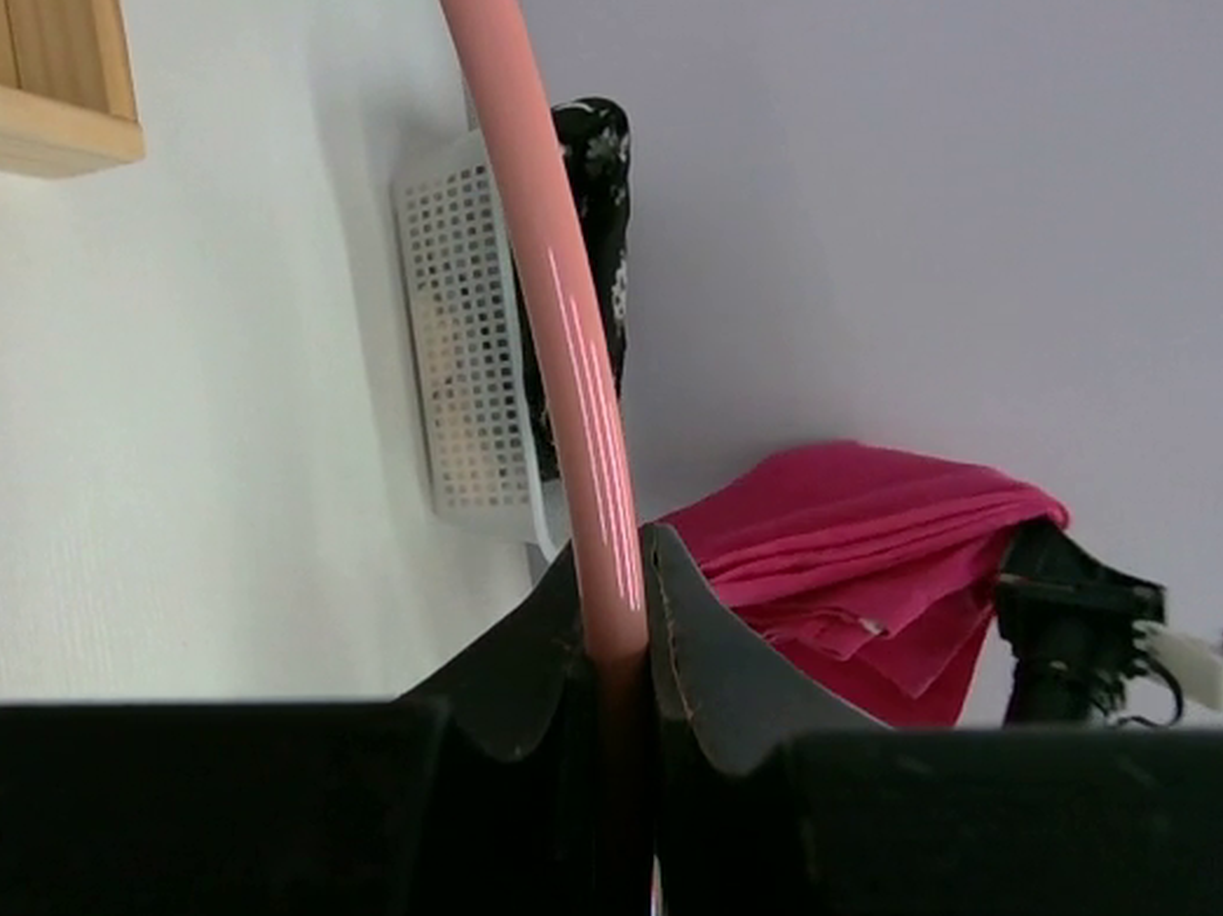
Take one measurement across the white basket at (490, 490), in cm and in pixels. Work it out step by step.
Real span ≈ 29.0 cm
Edges: (425, 161), (506, 537)
Span in pixels = sqrt((506 - 425)^2 + (537 - 161)^2) = 385 px
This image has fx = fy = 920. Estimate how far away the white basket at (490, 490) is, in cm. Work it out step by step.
Depth = focal length * real span / span in pixels = 920 * 29.0 / 385 = 69.3 cm
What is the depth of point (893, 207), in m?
0.825
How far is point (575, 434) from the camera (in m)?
0.090
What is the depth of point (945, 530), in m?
0.623
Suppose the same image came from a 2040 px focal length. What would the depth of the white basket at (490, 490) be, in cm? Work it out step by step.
Depth = focal length * real span / span in pixels = 2040 * 29.0 / 385 = 153.7 cm
